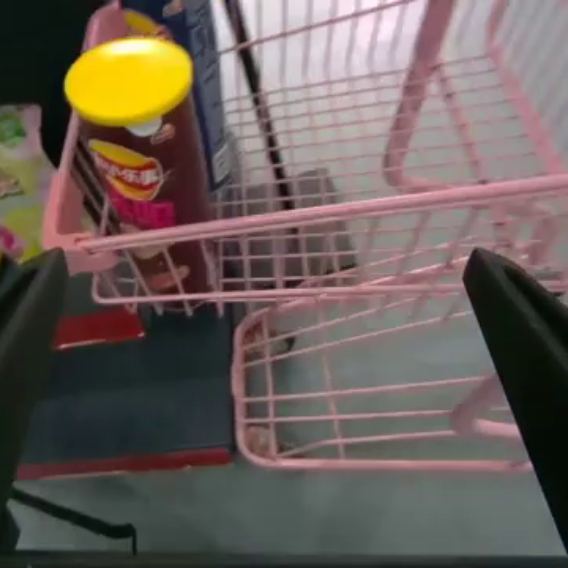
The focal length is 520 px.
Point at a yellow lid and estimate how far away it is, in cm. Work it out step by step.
Location: (128, 78)
Endpoints: (65, 82), (191, 82)
Span in the image = 191 - 65 = 126 px
Actual span: about 7.1 cm
Distance from the camera = focal length * actual span / span in the image = 520 * 7.1 / 126 = 29.3 cm
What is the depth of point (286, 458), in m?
0.905
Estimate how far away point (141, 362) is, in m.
1.018
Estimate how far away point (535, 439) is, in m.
0.097
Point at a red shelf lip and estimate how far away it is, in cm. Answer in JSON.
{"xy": [111, 324], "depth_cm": 60.3}
